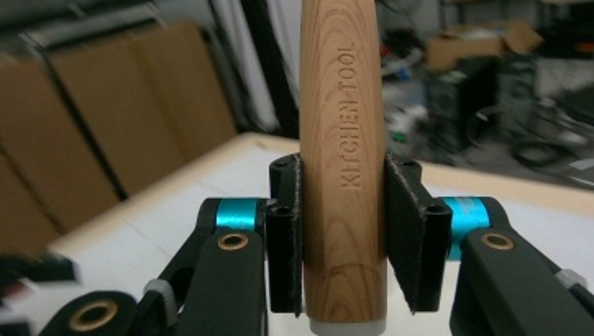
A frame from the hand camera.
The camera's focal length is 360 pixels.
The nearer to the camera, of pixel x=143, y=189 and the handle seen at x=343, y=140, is the handle seen at x=343, y=140.
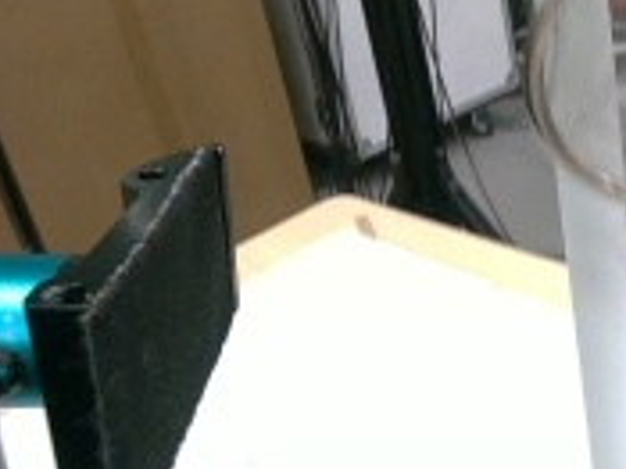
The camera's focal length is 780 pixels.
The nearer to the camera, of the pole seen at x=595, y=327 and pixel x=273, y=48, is the pole seen at x=595, y=327.
